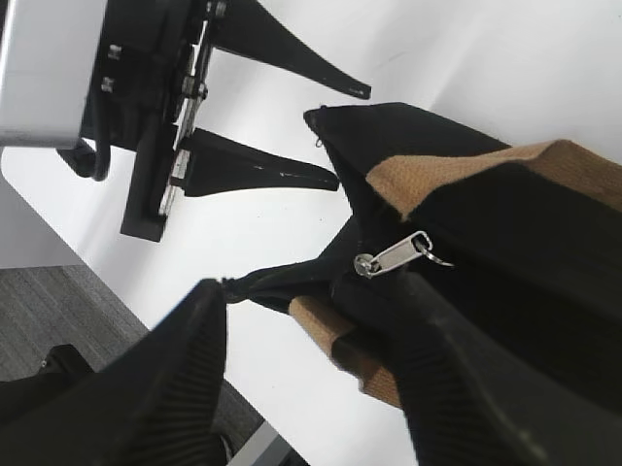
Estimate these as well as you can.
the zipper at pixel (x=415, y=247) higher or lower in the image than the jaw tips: higher
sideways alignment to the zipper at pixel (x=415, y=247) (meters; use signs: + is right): 0.04
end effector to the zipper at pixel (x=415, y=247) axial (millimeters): 64
